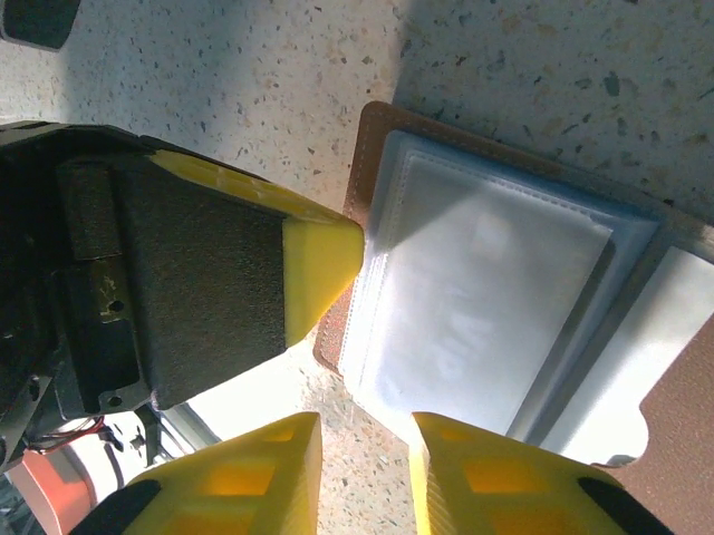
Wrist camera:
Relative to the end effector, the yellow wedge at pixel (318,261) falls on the left.
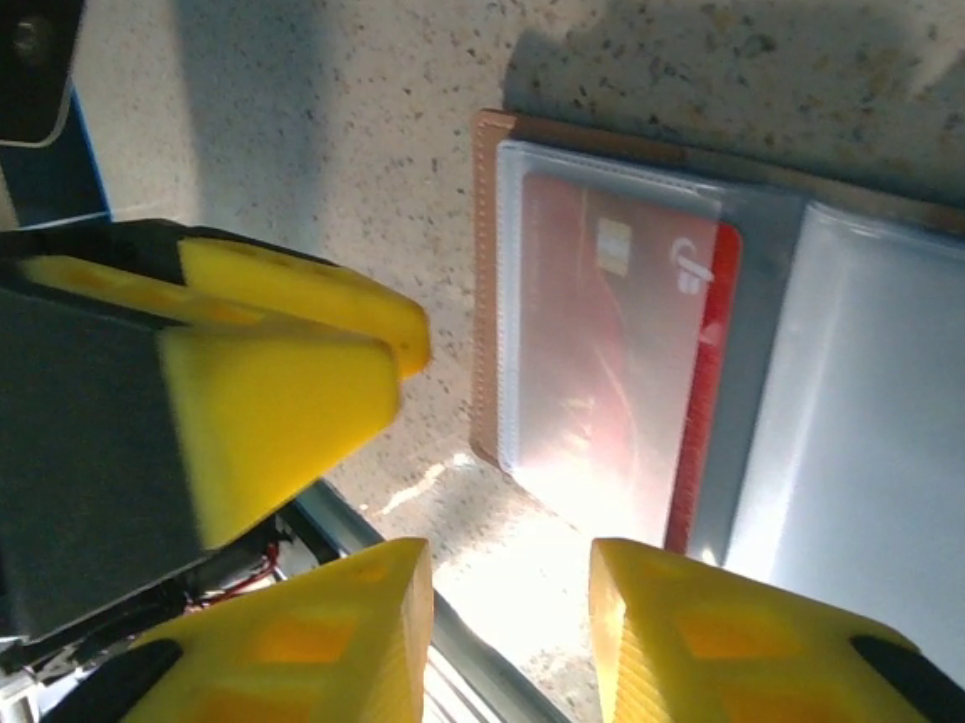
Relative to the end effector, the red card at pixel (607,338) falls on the right.
